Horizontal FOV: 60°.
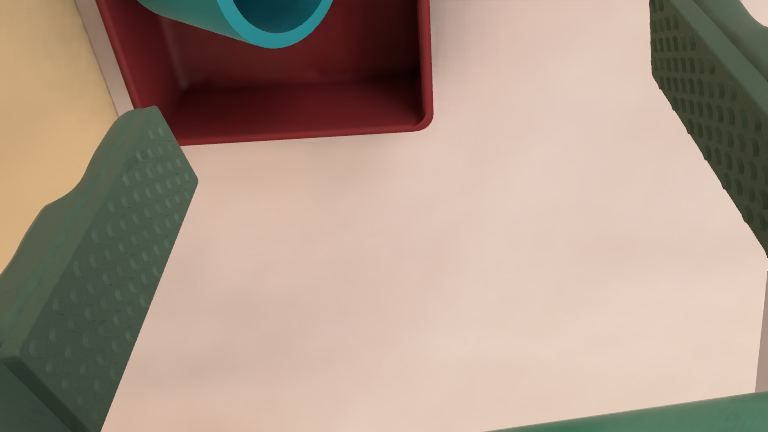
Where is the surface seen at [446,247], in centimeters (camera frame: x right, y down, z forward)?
(3.5, 1.8, 37.6)

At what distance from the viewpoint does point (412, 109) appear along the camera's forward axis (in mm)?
278

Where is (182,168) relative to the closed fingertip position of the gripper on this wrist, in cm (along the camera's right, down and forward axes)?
(-5.0, 1.6, 0.9)

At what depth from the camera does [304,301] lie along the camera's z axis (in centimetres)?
40.5

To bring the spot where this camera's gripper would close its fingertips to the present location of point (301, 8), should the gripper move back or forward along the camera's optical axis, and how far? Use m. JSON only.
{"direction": "forward", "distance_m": 0.090}

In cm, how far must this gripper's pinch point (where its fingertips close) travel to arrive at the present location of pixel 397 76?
16.2

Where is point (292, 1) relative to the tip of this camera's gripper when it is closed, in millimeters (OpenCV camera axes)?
(-36, -50, 93)

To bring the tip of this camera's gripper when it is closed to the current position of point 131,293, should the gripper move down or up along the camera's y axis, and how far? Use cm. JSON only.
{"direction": "down", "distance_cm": 4.1}

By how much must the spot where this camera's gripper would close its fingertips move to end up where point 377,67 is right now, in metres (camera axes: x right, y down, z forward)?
(-0.006, -0.040, 0.158)

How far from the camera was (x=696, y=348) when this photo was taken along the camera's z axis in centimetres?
42.9

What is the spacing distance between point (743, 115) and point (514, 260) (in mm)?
292

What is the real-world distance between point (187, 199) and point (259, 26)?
0.098 meters

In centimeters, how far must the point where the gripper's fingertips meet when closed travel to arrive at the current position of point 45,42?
14.4

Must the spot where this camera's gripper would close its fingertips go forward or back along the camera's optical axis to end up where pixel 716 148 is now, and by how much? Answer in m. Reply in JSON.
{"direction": "back", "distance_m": 0.035}

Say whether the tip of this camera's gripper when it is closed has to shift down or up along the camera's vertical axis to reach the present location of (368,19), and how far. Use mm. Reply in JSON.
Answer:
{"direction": "up", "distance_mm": 58}

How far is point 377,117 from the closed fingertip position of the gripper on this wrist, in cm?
13.2

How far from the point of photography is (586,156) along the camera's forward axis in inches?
13.25

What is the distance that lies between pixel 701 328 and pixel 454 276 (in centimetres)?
16.4

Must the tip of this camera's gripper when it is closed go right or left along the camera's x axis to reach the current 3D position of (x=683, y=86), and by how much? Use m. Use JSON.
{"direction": "right", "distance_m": 0.050}

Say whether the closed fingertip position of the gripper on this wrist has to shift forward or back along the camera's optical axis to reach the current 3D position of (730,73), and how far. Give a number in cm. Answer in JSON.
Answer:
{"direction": "back", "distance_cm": 4.7}
